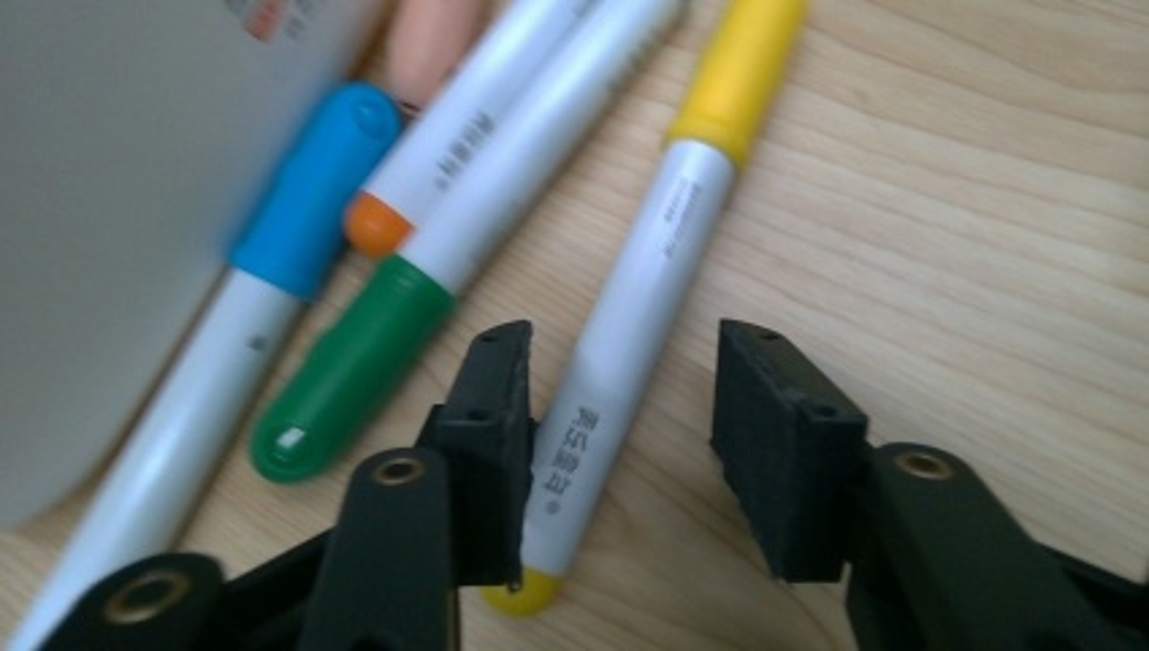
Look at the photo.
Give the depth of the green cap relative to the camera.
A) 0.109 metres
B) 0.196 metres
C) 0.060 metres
A) 0.109 metres
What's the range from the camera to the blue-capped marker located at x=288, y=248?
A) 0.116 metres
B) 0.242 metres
A) 0.116 metres
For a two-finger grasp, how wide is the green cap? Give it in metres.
0.016 metres
